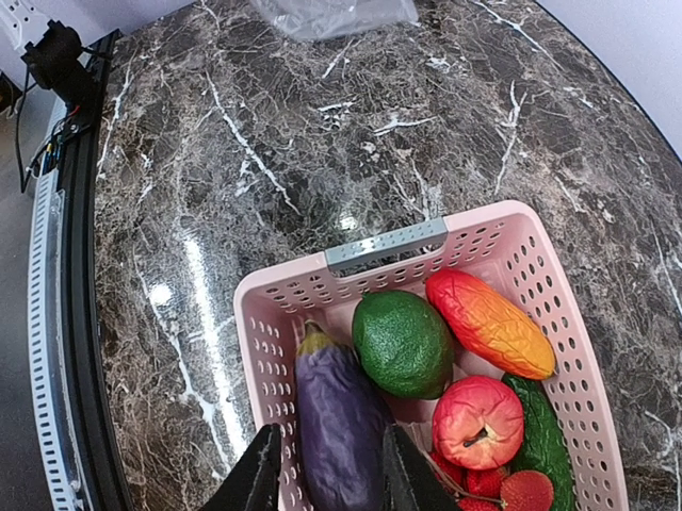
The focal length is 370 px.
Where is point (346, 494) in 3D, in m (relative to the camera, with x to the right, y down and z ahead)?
(0.009, 0.141, 0.184)

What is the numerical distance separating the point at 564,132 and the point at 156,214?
459 millimetres

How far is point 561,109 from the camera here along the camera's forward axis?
1.128 ft

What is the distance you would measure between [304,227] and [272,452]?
262mm

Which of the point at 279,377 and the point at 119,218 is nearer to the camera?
the point at 279,377

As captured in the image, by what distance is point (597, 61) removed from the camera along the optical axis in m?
0.367

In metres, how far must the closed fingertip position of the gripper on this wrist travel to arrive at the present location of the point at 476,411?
0.143

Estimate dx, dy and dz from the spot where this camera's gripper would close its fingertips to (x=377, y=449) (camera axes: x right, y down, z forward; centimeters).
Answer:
(2.8, 6.6, 10.6)

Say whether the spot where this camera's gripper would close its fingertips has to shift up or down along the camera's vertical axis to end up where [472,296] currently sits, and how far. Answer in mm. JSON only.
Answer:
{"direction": "up", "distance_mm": 24}

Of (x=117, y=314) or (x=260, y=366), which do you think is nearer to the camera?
(x=260, y=366)

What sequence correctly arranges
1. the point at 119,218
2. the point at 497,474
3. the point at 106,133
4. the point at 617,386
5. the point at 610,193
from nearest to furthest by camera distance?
the point at 497,474 < the point at 617,386 < the point at 610,193 < the point at 119,218 < the point at 106,133

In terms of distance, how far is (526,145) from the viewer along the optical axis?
33.2 centimetres

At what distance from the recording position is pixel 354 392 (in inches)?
8.68

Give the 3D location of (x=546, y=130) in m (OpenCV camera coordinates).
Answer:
(0.235, -0.138, 0.336)

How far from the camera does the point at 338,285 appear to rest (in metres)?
0.261

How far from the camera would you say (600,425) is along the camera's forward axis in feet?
0.552

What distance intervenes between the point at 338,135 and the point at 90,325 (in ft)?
1.101

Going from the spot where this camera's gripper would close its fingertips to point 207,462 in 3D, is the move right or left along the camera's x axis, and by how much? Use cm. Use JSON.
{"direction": "left", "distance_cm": 10.7}

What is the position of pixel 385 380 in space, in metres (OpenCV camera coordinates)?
(0.035, 0.081, 0.228)

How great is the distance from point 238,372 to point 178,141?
0.922 ft

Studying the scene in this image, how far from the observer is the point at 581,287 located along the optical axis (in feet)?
0.899

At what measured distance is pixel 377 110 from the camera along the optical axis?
372 millimetres

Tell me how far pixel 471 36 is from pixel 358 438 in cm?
48.2

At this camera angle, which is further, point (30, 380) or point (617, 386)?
point (30, 380)

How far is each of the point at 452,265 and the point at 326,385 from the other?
134 millimetres

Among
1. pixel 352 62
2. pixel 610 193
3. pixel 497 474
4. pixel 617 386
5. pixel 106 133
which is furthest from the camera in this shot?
pixel 106 133

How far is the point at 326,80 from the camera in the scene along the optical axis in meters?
0.400
